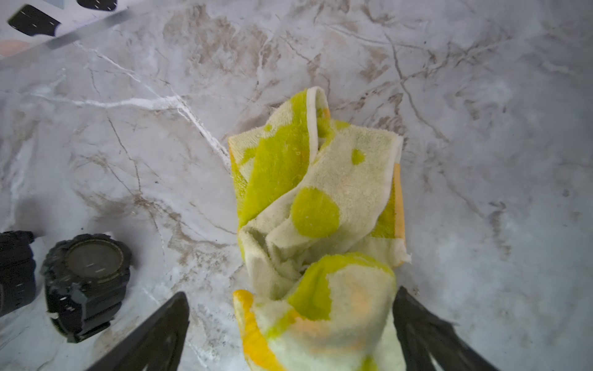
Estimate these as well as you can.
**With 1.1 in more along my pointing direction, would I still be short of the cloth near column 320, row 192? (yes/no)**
Yes

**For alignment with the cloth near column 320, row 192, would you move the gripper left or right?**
right

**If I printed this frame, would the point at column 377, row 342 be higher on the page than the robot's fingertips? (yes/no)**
No

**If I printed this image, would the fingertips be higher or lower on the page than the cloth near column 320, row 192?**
Lower

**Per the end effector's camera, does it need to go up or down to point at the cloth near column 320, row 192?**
up

